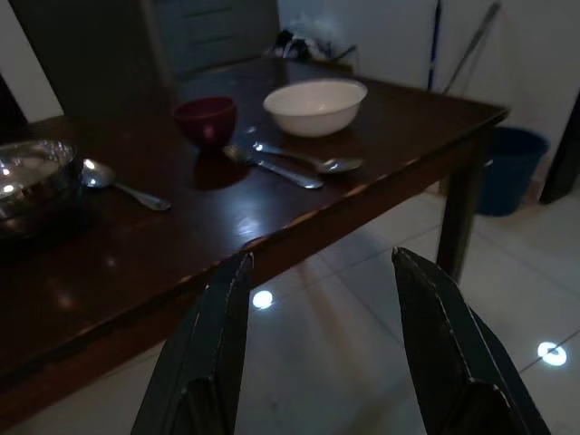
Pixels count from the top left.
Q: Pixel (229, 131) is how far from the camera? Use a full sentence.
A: Pixel (229, 131) lies at roughly 21.2 inches from the camera.
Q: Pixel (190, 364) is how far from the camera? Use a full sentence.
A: Pixel (190, 364) lies at roughly 2.7 inches from the camera.
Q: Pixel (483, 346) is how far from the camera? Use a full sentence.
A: Pixel (483, 346) lies at roughly 2.8 inches from the camera.
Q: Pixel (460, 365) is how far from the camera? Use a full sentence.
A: Pixel (460, 365) lies at roughly 2.7 inches from the camera.
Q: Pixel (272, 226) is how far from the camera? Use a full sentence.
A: Pixel (272, 226) lies at roughly 15.0 inches from the camera.
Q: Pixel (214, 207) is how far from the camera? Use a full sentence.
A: Pixel (214, 207) lies at roughly 16.6 inches from the camera.
